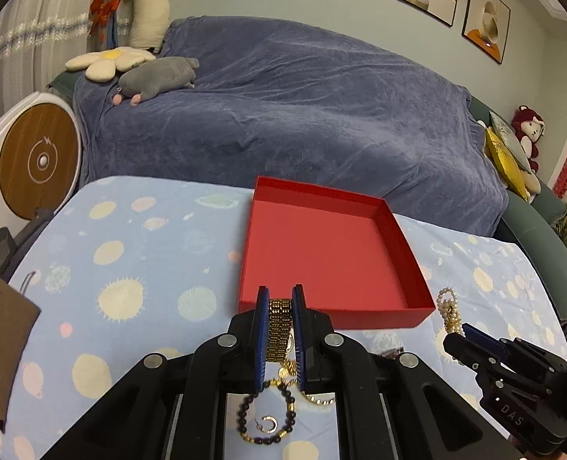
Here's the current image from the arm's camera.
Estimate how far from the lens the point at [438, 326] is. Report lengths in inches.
11.2 in, roughly.
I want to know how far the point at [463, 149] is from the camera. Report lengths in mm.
The camera is 1061 mm from the point at [463, 149].
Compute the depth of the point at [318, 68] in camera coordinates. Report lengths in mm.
About 1022 mm.
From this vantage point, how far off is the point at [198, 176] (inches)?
Somewhere near 34.6 in.
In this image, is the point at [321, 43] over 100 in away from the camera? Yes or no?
no
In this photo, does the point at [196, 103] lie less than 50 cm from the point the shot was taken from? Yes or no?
no
